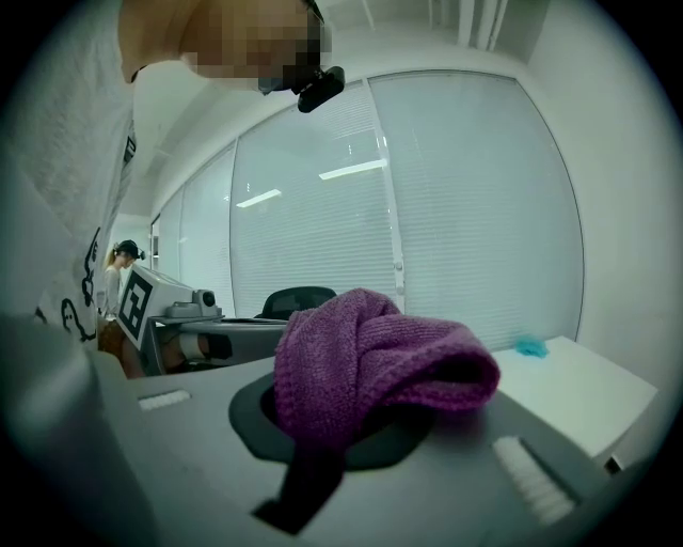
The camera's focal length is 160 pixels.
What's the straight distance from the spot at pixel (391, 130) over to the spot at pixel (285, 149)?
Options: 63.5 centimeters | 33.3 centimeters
63.5 centimeters
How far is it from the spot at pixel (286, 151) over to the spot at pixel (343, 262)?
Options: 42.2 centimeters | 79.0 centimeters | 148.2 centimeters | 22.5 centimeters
79.0 centimeters
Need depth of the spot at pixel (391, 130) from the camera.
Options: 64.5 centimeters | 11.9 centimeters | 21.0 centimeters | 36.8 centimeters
64.5 centimeters
